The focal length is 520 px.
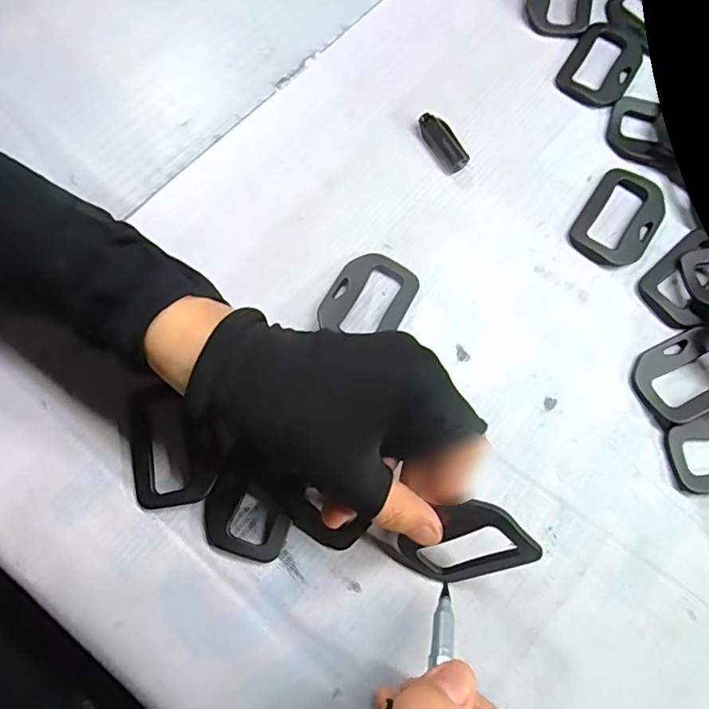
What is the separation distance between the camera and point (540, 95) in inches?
12.98

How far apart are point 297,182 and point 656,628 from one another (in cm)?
29.7

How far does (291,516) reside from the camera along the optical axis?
25.0 cm

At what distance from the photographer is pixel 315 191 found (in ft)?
0.996

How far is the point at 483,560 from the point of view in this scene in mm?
227

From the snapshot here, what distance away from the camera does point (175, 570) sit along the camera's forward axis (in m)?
0.245

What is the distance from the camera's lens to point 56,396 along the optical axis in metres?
0.266

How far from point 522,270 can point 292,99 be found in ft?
0.575

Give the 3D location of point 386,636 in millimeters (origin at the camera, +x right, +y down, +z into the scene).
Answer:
(15, 131, 241)

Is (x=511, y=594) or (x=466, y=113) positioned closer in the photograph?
(x=511, y=594)

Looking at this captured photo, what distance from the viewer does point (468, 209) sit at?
30.4 centimetres

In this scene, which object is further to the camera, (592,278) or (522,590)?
(592,278)

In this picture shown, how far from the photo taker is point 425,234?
0.298 m

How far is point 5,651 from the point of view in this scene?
1.007ft

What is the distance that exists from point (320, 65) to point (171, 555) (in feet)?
0.982

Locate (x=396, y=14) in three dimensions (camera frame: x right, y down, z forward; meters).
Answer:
(0.028, -0.226, 0.343)

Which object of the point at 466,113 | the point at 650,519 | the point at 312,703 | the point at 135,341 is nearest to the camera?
the point at 135,341

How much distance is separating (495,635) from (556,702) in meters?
0.038

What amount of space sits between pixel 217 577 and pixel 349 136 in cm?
25.7

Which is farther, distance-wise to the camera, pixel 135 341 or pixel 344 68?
pixel 344 68

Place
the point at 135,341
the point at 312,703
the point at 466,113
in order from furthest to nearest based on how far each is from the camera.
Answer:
the point at 466,113 > the point at 312,703 > the point at 135,341

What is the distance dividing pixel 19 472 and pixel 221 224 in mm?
164

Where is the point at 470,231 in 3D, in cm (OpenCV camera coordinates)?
(6.7, -7.2, 30.0)
